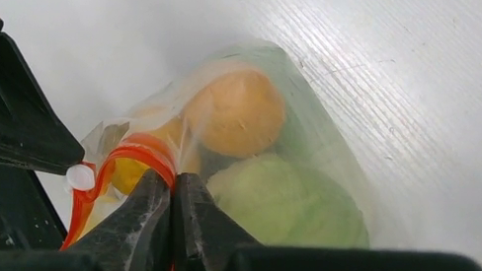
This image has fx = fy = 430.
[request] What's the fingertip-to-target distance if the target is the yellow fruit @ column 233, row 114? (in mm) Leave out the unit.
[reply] 91
